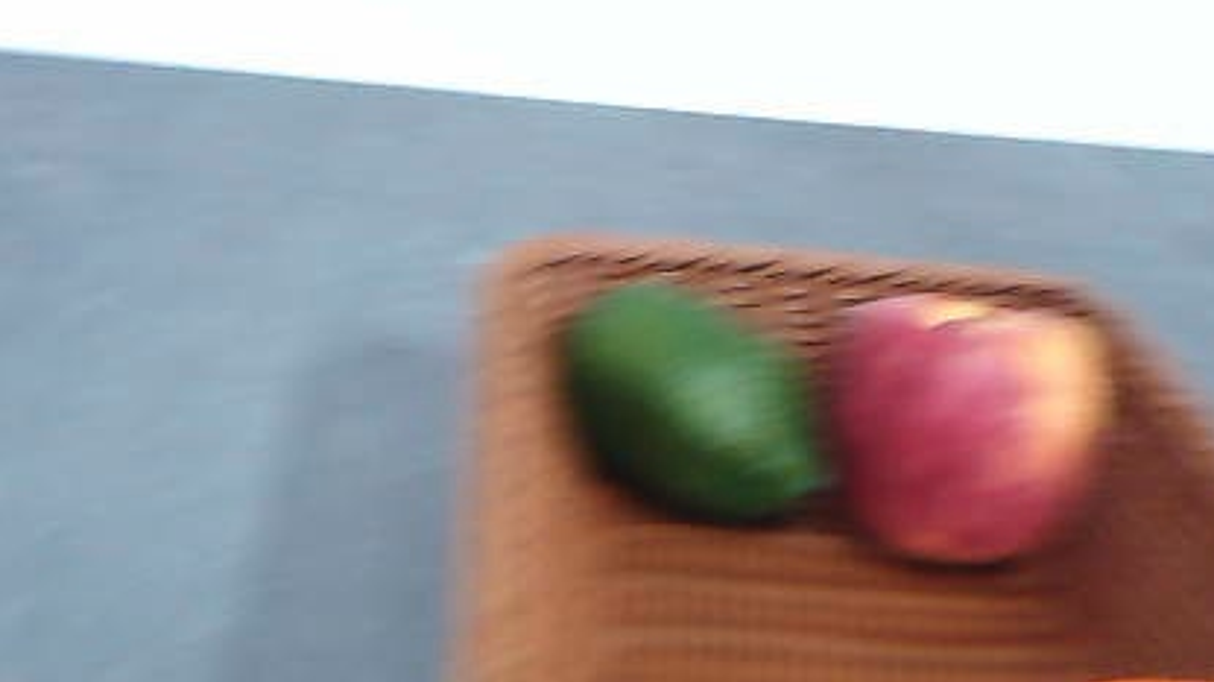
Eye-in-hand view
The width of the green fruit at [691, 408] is 5.3 cm.
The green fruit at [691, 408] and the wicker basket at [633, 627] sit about 6.1 cm from each other.
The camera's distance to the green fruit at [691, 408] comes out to 35.3 cm.
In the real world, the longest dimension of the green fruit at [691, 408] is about 8.2 cm.
